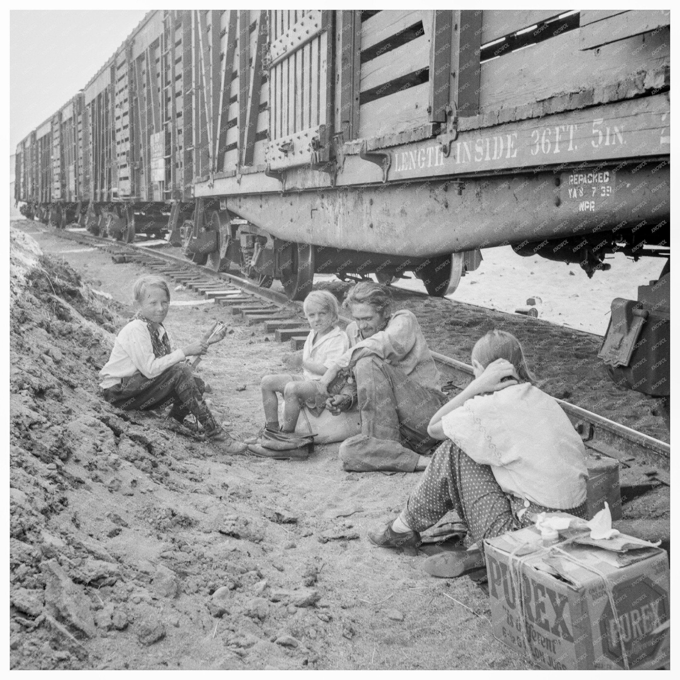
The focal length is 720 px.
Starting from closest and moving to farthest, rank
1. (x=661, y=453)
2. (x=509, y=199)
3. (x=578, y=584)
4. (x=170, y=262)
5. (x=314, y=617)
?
(x=578, y=584), (x=314, y=617), (x=661, y=453), (x=509, y=199), (x=170, y=262)

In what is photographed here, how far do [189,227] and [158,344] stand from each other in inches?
349

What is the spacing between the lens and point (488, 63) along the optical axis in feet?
14.1

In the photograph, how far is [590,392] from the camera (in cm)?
509

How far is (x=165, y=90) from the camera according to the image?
13414mm

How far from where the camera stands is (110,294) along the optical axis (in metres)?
10.2

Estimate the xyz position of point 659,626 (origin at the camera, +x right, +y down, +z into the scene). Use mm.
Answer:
(888, 795, 2010)

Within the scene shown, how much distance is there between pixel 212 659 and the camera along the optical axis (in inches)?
83.2

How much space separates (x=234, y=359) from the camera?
652 cm

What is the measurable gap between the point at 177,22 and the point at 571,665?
12609 mm

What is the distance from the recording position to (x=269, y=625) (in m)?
2.36

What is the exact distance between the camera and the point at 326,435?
431cm

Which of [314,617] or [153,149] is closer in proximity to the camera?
[314,617]

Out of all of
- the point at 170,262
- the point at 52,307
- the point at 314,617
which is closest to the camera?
the point at 314,617

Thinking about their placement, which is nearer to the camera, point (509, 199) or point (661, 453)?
point (661, 453)

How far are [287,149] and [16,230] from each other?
111 inches

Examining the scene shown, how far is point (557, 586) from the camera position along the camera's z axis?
199cm

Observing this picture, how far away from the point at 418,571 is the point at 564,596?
93 cm

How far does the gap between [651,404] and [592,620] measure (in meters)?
3.14

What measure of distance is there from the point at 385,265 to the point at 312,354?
189 inches

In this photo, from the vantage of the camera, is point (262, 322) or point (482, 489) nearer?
point (482, 489)

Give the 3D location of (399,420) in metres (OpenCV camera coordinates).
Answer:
(0.33, 0.45, 4.03)

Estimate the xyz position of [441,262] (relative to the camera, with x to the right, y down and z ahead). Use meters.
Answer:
(1.29, -0.99, 9.21)
